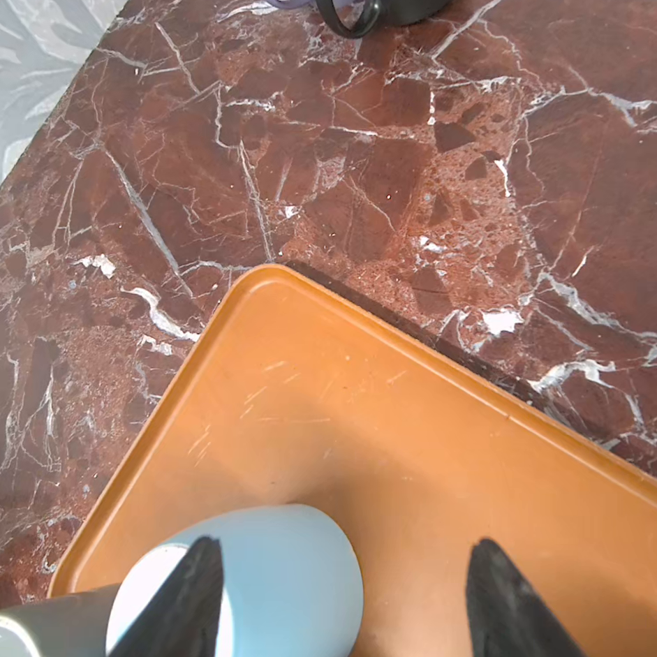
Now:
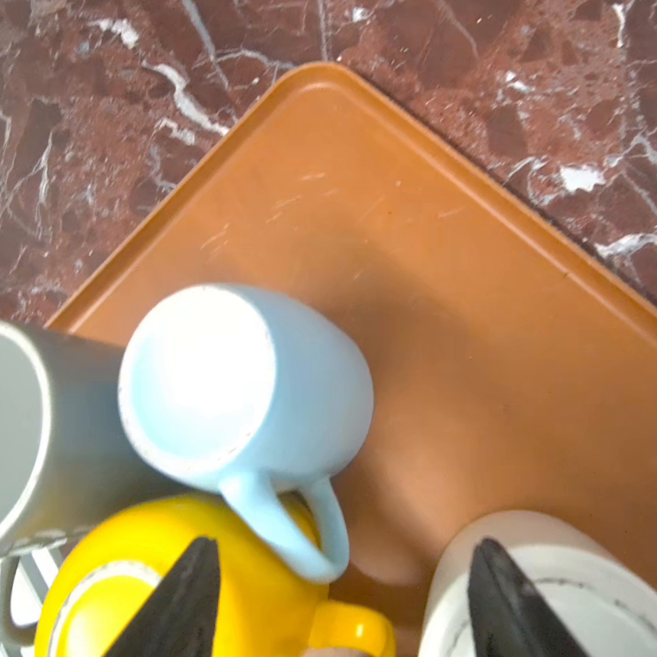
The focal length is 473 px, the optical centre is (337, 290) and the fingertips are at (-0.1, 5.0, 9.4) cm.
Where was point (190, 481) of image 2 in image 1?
out of view
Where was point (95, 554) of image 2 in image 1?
out of view
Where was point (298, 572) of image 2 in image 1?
out of view
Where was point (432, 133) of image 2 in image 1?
[365, 309]
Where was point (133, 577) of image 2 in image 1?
out of view
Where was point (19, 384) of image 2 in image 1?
out of view
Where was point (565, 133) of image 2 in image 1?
[480, 282]
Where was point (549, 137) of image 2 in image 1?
[467, 289]
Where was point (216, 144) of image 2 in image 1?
[190, 351]
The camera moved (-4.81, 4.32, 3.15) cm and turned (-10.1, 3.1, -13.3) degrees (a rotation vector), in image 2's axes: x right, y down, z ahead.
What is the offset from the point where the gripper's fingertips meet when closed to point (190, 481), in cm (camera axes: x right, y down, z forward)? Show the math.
Same point in image 1: out of view, so can't triangulate
Depth by eye: about 15.2 cm
Right of the camera: about -4.7 cm
Down from the camera: about 5.8 cm
From the fingertips = (right, down, depth) - fingertips = (-4.7, 5.8, 15.2) - (-0.1, 5.0, 9.4) = (-4.6, 0.8, 5.8) cm
Between the fingers? no
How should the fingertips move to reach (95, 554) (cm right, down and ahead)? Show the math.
Same point in image 1: out of view, so can't triangulate
Depth by eye: about 15.5 cm
Right of the camera: about -7.9 cm
Down from the camera: about 8.1 cm
From the fingertips = (right, down, depth) - fingertips = (-7.9, 8.1, 15.5) - (-0.1, 5.0, 9.4) = (-7.8, 3.1, 6.1) cm
Between the fingers? no
